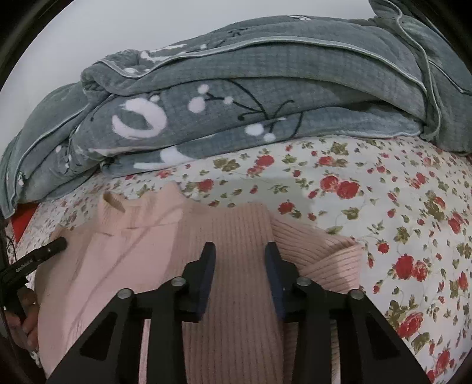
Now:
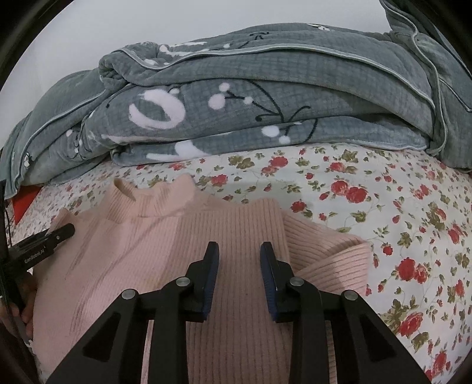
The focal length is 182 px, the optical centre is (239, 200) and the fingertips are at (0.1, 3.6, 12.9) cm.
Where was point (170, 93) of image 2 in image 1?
[151, 100]
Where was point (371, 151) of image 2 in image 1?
[362, 142]
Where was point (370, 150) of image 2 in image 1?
[361, 140]
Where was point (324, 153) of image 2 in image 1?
[311, 147]
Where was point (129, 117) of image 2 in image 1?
[113, 128]
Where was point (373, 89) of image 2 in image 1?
[359, 76]
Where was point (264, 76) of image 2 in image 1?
[243, 74]
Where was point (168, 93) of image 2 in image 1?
[148, 101]
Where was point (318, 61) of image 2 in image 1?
[298, 52]
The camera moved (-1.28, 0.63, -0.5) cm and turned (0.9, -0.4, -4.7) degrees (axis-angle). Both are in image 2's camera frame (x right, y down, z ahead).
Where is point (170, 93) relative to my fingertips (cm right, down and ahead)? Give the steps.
Match in image 1: (151, 100)
Lens distortion: too large to triangulate
Estimated depth: about 21.0 cm
Right of the camera: about -9.7 cm
Down from the camera: about -15.1 cm
From the fingertips = (right, down, depth) - fingertips = (-9.7, -15.1, 21.0) - (0.1, 3.6, 12.9) = (-9.8, -18.7, 8.1) cm
Between the fingers? no
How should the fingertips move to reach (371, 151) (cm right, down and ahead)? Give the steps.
Match in image 1: (362, 142)
Lens distortion: too large to triangulate
Estimated depth: about 18.9 cm
Right of the camera: about 17.6 cm
Down from the camera: about -6.5 cm
From the fingertips = (right, down, depth) - fingertips = (17.6, -6.5, 18.9) - (0.1, 3.6, 12.9) = (17.5, -10.1, 6.0) cm
Between the fingers? no
